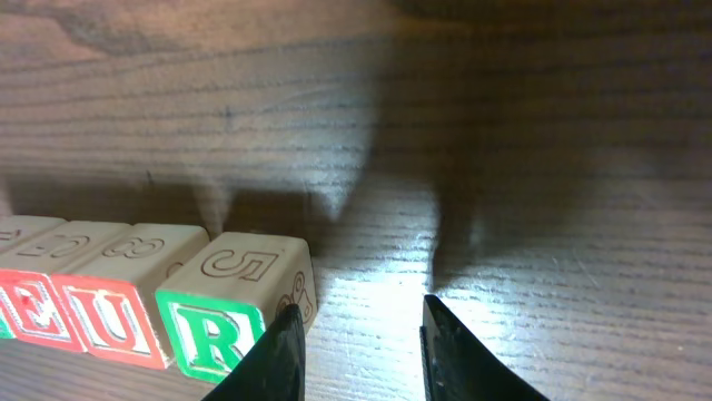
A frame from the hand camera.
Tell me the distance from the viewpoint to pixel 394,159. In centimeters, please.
9

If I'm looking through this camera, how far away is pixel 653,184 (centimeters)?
8

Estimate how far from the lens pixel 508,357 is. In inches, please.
4

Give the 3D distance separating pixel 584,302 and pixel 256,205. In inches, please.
4

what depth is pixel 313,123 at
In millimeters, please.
93

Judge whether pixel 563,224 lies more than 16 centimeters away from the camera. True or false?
False.

